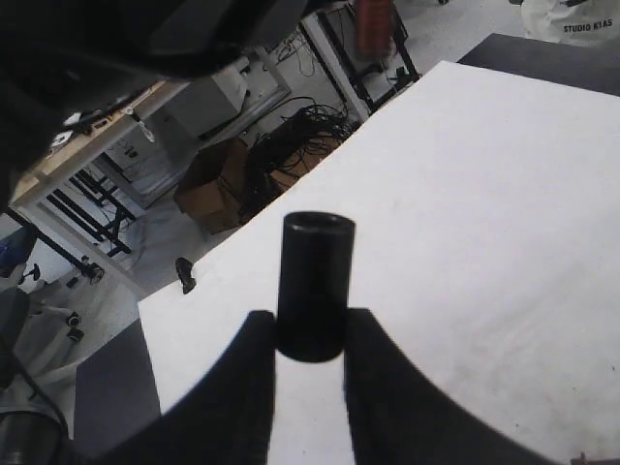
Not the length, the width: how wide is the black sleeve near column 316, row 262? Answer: It measures about 1.6 cm.
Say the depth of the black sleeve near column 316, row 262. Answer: Depth: 10.8 cm.
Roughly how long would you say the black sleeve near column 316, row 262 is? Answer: Maybe 3.6 cm.
